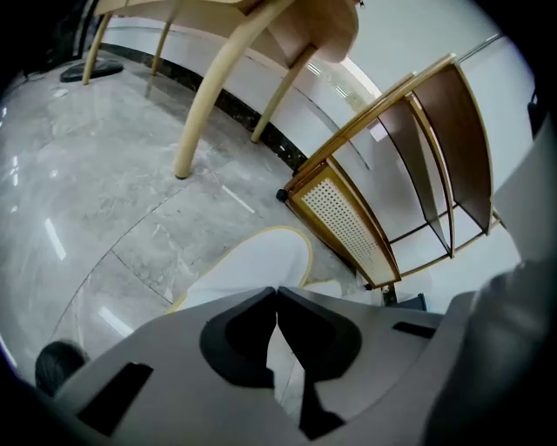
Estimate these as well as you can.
Depth-wise, pixel 278,128 exceeds pixel 204,261 by 0.32 meters.
The z-distance from the camera to pixel 275,124 is 0.52 meters.
Of pixel 166,218 and pixel 380,187, the more distant from the viewpoint is pixel 380,187.
